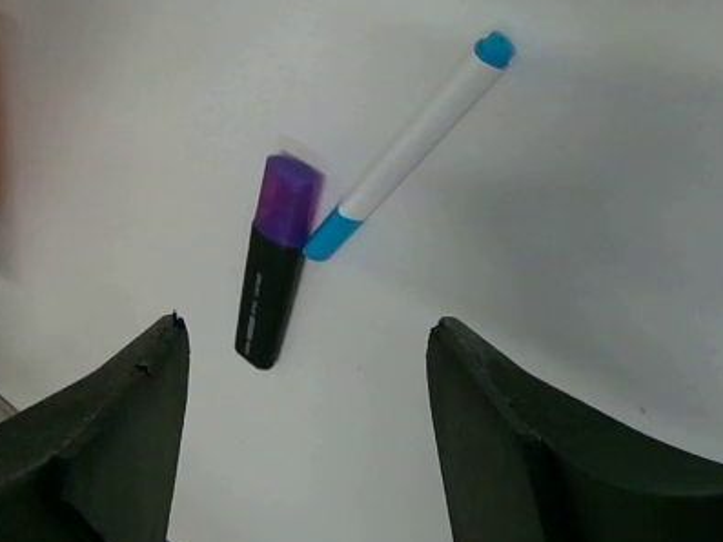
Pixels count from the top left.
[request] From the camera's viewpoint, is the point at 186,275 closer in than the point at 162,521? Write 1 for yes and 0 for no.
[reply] 0
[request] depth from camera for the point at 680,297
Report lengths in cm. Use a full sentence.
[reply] The distance from the camera to the point at 680,297 comes out to 22.4 cm.
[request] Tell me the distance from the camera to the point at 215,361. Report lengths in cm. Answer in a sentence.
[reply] Looking through the camera, the point at 215,361 is about 37.9 cm away.
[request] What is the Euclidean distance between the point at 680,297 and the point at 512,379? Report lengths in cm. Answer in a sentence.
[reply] A string stretched from the point at 680,297 to the point at 512,379 would measure 13.7 cm.
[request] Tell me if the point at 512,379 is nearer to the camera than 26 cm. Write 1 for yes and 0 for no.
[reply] 1
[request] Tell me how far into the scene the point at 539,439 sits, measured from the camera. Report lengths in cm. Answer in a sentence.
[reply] The estimated depth of the point at 539,439 from the camera is 8.6 cm.
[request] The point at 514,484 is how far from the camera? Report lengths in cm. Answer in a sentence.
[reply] The camera is separated from the point at 514,484 by 8.8 cm.
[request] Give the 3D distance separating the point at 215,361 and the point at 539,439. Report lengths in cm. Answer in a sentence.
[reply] In the real scene, the point at 215,361 and the point at 539,439 are separated by 31.0 cm, point to point.
